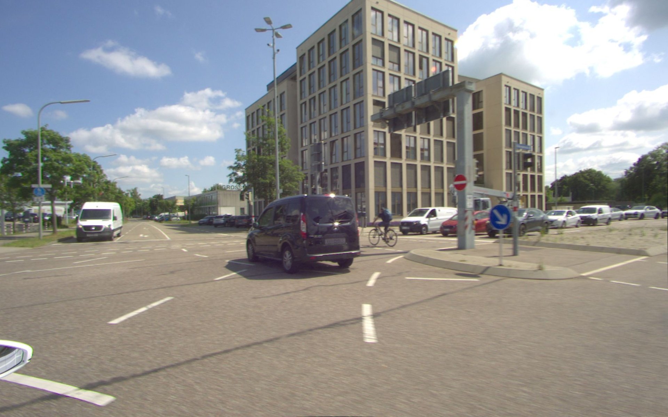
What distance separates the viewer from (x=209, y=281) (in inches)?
300

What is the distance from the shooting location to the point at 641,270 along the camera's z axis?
28.5 feet

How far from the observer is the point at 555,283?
7.29 m

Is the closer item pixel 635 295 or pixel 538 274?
pixel 635 295

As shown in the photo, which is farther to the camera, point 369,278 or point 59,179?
point 59,179

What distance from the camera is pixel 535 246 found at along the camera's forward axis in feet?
44.4

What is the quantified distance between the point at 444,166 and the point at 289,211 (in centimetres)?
4324

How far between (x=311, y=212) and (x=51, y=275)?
25.4ft

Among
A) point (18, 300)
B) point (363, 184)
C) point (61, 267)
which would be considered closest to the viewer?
point (18, 300)

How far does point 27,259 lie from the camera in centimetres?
1285

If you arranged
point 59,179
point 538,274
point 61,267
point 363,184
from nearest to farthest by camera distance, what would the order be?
point 538,274
point 61,267
point 59,179
point 363,184

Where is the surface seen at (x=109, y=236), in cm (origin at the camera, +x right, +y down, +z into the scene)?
(-1500, 142, 2282)

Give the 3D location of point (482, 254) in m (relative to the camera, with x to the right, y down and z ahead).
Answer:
(5.04, 1.30, 11.68)

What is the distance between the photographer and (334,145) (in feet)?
156

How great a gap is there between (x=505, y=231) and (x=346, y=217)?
3780 mm

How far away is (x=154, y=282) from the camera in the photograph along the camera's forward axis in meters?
7.71

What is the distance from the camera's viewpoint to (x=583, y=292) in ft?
21.4

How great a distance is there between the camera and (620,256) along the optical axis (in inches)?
439

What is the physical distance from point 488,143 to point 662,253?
51149 millimetres

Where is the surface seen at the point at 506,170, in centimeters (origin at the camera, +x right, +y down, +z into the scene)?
(2846, -717, 5665)

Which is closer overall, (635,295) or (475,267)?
(635,295)

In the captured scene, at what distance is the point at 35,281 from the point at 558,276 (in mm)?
11987

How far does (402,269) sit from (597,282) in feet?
13.9
